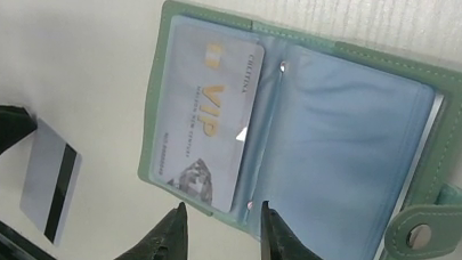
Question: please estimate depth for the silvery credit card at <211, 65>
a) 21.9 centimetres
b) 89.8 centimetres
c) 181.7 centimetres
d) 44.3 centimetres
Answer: a

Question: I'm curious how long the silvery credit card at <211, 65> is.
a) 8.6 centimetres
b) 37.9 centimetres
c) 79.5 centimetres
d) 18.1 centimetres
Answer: a

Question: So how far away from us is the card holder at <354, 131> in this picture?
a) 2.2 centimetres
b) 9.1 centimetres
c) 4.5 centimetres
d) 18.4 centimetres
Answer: d

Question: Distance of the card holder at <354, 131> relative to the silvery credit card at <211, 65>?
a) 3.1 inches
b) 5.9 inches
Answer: a

